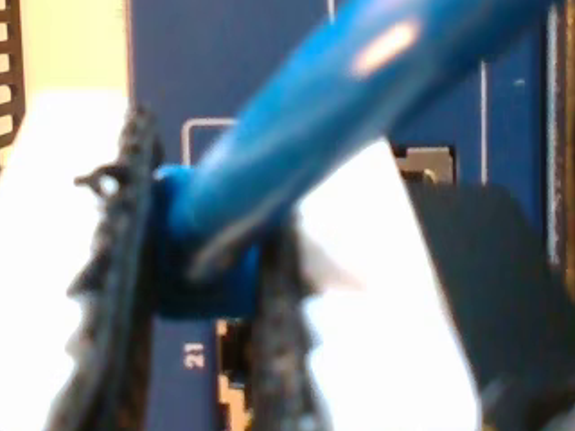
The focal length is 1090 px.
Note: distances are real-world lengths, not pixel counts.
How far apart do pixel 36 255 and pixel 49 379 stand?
1.5 cm

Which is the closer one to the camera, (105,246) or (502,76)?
(105,246)

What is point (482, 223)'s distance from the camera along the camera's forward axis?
0.090 metres

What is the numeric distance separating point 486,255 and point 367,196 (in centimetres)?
1.2

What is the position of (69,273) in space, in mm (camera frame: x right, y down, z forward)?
(-16, 4, 79)

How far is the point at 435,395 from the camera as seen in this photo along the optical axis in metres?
0.069

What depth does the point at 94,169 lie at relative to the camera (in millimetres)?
93

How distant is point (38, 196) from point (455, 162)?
0.185 feet

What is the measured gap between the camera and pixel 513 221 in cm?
9.0

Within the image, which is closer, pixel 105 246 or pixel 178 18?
pixel 105 246

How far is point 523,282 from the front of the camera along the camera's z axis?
3.21 inches

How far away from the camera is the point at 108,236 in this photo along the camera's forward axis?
8.4 cm

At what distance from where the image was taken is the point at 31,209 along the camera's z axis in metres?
0.087

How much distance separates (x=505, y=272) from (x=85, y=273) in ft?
0.102

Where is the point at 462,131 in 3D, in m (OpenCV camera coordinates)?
(0.020, -0.010, 0.127)

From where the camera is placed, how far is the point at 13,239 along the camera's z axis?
83mm

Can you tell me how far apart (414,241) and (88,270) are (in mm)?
25

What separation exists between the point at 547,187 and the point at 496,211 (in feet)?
0.115

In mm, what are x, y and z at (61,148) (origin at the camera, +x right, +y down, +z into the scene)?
(-20, -6, 98)

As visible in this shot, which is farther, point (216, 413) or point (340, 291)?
point (216, 413)

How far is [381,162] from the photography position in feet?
0.322
